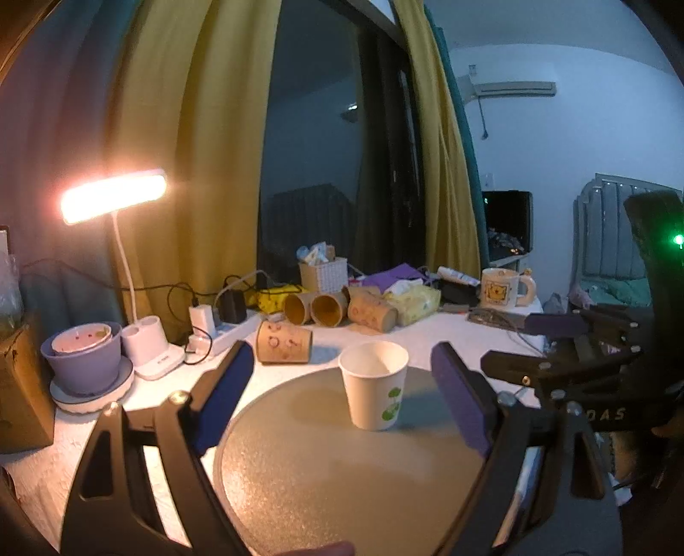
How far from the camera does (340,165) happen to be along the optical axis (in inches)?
43.57

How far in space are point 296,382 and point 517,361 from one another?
30.0 cm

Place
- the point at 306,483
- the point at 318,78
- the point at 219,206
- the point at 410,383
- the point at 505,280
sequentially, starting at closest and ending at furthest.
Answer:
the point at 306,483
the point at 410,383
the point at 219,206
the point at 505,280
the point at 318,78

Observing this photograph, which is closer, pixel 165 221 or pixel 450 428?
pixel 450 428

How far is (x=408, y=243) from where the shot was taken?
1.254 meters

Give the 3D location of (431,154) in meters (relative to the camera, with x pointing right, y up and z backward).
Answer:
(0.437, 0.579, -1.095)

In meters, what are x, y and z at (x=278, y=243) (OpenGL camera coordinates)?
(-0.188, 0.103, -0.784)

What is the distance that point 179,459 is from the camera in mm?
47

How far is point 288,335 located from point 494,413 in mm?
356

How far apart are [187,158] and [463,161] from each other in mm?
1216

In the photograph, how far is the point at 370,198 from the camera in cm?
129.1

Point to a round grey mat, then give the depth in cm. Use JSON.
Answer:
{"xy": [325, 469], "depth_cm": 19.6}

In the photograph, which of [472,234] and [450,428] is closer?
[450,428]

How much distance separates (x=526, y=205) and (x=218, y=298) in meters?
1.964

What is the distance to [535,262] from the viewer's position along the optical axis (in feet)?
5.625

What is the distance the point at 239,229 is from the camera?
1.735 feet

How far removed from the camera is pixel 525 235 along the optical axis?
152.6 cm

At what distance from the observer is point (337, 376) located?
361 millimetres
